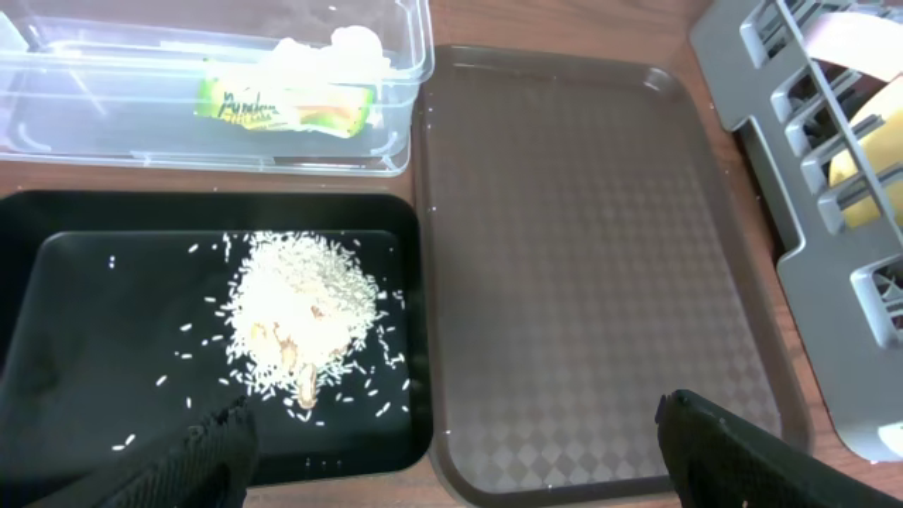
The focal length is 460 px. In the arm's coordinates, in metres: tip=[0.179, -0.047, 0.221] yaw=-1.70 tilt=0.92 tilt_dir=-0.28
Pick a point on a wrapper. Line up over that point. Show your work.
Wrapper: at (287, 105)
Going straight down, the gripper lands at: (381, 455)
Offset right in the picture ≈ -0.088 m
Offset up in the picture ≈ 0.218 m
Picture right, in the arm's axes = (cos(yaw), sin(yaw)) = (cos(-1.70), sin(-1.70)) = (-0.129, -0.992)
Picture up, in the arm's axes = (-sin(yaw), cos(yaw)) = (0.992, -0.129)
Move = offset right × picture right + offset up × picture up = -0.088 × (-0.129, -0.992) + 0.218 × (0.992, -0.129) = (0.228, 0.059) m
Target = tip + move = (0.179, -0.047) + (0.228, 0.059) = (0.407, 0.012) m
Distance to move = √(0.228² + 0.059²) = 0.236 m
Lined up before moving (within 0.02 m)? 0.236 ≥ 0.02, so no
